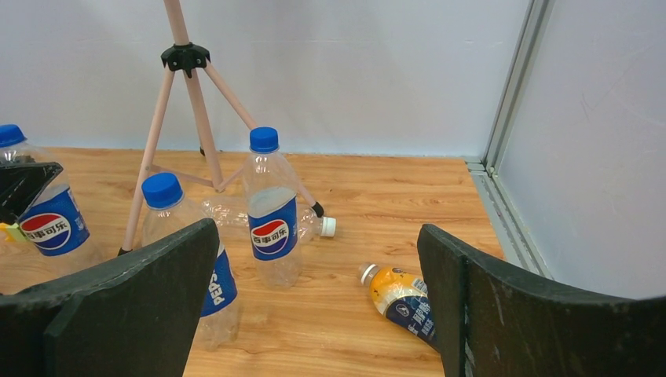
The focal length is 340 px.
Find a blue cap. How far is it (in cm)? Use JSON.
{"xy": [160, 186], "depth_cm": 28.3}
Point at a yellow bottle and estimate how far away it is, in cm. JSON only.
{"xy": [398, 290], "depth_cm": 40.1}
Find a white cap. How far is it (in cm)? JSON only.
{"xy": [329, 221], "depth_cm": 53.5}
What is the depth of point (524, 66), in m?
0.626
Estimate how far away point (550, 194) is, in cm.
55.4
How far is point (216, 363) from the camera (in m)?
0.394
